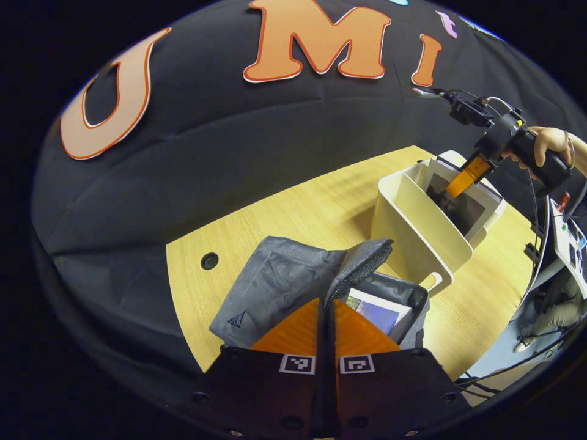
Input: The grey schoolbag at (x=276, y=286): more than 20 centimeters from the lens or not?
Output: Yes.
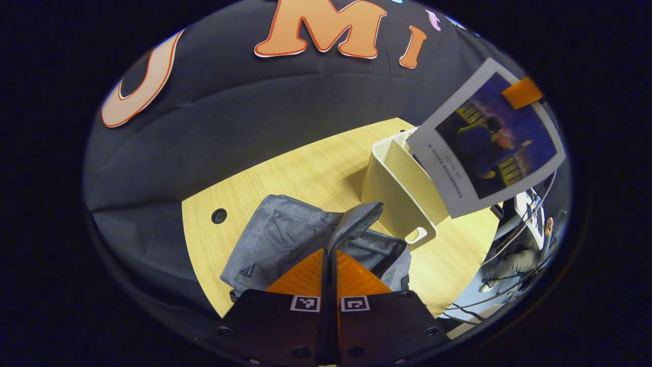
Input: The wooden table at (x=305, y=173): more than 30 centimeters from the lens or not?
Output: Yes.
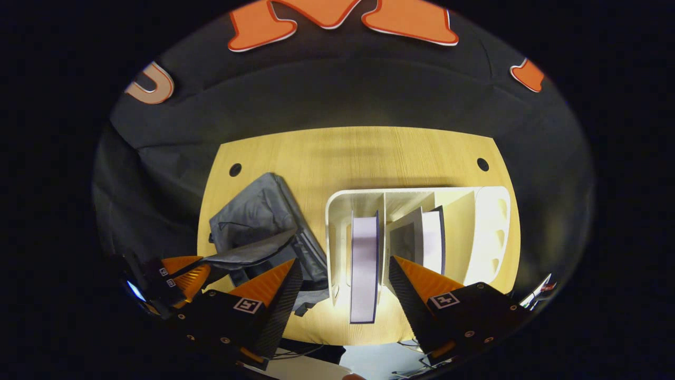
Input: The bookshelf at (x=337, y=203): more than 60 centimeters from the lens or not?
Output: No.
